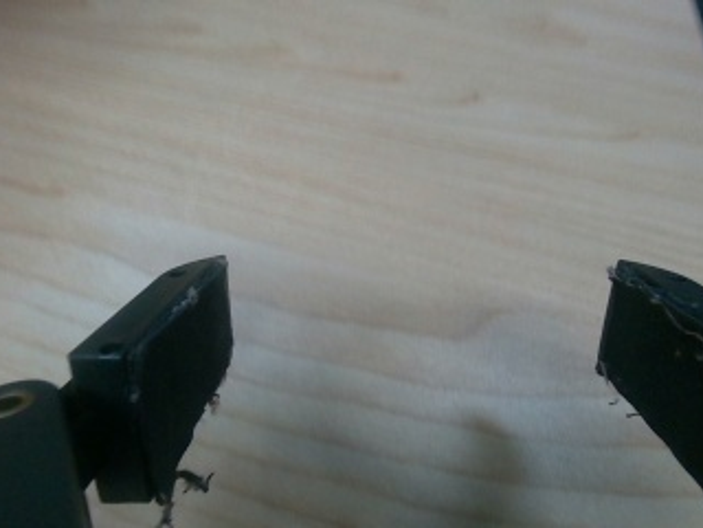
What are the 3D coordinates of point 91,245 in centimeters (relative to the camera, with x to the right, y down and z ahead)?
(-7.3, -0.5, 13.5)

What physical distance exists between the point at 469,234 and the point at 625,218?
5.7 centimetres

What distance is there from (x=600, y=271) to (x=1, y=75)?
21.3cm

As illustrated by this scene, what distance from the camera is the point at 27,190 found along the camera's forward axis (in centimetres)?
14.4

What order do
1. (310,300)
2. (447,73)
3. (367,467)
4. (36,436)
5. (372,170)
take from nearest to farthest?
(36,436)
(367,467)
(310,300)
(372,170)
(447,73)

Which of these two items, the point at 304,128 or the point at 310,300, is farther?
the point at 304,128

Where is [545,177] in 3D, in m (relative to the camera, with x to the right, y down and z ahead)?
(0.069, -0.031, 0.167)

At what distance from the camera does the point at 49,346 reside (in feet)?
0.388

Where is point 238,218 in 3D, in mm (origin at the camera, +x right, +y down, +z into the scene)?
(-34, -14, 145)

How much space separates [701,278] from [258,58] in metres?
0.177

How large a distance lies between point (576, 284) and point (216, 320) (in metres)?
0.107

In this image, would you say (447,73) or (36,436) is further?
(447,73)

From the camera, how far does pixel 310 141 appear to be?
0.544 ft

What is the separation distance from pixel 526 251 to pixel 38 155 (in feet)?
0.511

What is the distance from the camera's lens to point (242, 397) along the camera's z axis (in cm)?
11.5

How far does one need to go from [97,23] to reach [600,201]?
20.4 centimetres

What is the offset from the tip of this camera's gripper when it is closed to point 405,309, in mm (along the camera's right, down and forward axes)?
(2, 4, 21)

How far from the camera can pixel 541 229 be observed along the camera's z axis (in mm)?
153

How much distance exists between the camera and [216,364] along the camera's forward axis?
3.58 inches

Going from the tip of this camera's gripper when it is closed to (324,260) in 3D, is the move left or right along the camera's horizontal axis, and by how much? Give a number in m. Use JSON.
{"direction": "left", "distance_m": 0.021}

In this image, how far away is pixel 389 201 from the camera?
0.506 feet

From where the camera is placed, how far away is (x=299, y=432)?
0.112 metres

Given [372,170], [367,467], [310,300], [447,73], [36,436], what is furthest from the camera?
[447,73]

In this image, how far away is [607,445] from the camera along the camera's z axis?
4.56 inches

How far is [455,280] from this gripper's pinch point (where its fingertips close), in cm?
3.3

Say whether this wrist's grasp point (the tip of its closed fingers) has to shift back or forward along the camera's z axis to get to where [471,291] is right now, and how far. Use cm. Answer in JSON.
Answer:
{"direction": "forward", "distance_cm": 2.6}

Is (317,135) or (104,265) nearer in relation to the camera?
(104,265)
